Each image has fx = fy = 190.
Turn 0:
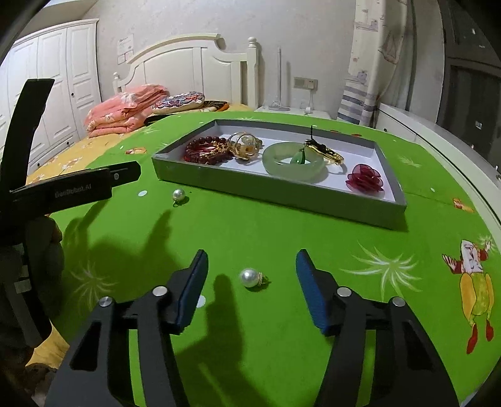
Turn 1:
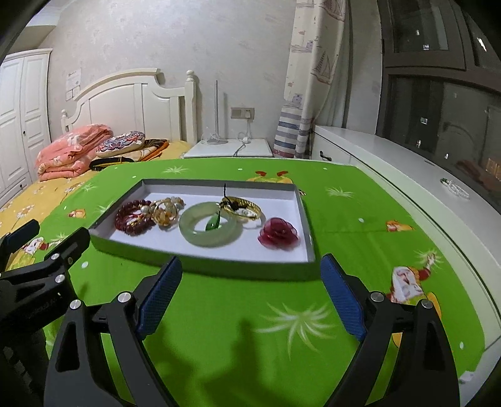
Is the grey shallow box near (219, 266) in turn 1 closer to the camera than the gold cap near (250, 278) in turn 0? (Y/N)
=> N
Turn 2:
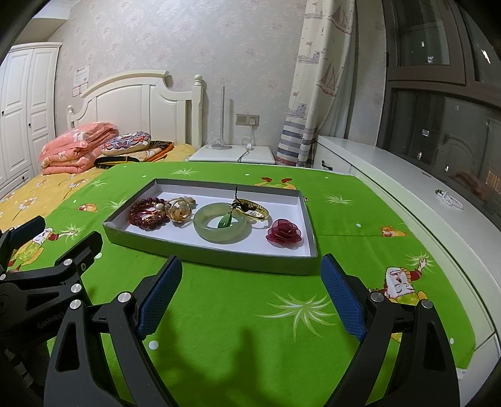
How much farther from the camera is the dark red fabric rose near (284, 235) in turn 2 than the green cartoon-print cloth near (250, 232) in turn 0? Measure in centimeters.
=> 8.9 centimeters
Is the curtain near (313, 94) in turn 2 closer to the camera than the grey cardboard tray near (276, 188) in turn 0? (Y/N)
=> N
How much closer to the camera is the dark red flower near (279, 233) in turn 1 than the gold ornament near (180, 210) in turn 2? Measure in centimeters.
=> 6.1 centimeters
